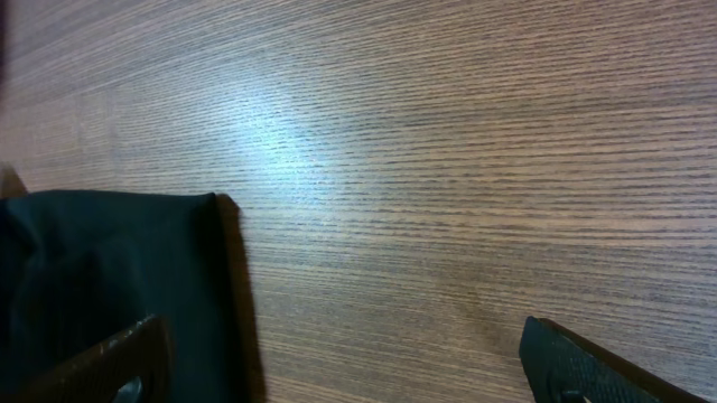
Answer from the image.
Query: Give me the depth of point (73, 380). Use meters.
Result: Maybe 0.061 m.
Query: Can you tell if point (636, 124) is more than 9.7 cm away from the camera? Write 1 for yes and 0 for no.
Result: 1
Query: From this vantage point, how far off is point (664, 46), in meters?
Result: That's 0.129 m.
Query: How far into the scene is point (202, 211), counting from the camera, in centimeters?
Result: 20.8 cm or so.
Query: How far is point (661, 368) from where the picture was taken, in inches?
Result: 5.2 in or so.
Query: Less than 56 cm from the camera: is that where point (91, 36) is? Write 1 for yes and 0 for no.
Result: 1
